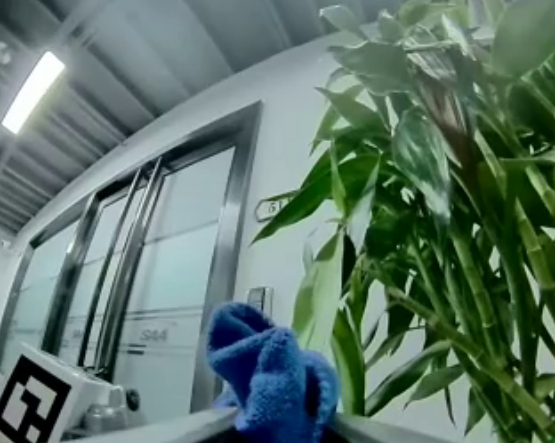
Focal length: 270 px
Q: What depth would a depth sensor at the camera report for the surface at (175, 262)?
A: 49.1 inches
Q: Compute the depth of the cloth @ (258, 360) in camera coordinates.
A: 3.4 inches
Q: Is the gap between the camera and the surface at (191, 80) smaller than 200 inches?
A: yes
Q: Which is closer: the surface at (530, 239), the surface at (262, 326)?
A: the surface at (262, 326)
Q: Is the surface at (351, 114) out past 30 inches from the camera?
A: no
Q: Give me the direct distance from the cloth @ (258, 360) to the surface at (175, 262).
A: 49.9 inches
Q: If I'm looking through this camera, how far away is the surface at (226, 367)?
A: 3.5 inches
